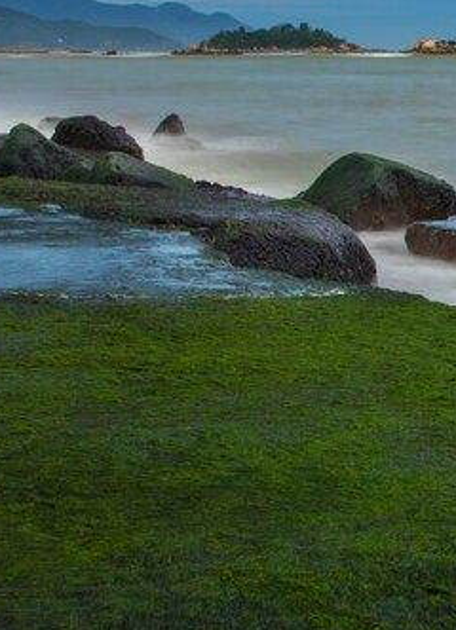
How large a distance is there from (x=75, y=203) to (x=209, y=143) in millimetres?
13107

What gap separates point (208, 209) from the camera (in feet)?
22.7

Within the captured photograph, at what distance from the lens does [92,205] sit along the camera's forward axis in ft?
22.9

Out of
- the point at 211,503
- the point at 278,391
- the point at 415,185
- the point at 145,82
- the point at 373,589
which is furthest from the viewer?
the point at 145,82

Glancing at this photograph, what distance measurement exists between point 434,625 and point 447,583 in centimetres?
16

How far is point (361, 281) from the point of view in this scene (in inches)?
262

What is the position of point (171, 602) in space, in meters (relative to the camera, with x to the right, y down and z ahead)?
(-0.09, 0.44, 2.11)

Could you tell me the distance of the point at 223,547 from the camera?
2.35m

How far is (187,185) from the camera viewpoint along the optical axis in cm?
942

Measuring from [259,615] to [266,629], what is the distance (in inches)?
1.6

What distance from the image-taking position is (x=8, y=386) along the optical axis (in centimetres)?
341

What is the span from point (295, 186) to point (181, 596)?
1349 centimetres

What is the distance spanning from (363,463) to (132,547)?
652 mm

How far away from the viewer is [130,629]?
203 centimetres

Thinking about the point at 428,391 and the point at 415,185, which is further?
the point at 415,185

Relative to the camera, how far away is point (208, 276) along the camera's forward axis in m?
5.11

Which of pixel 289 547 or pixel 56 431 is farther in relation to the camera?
pixel 56 431

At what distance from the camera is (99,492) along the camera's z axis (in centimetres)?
265

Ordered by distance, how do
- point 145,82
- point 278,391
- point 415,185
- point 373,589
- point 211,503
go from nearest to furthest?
point 373,589 → point 211,503 → point 278,391 → point 415,185 → point 145,82

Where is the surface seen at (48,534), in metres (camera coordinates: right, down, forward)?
(-0.32, 0.39, 2.43)

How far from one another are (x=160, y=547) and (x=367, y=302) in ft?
7.96

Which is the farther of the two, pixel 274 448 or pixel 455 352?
pixel 455 352

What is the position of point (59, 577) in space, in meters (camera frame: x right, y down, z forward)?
(-0.27, 0.43, 2.21)
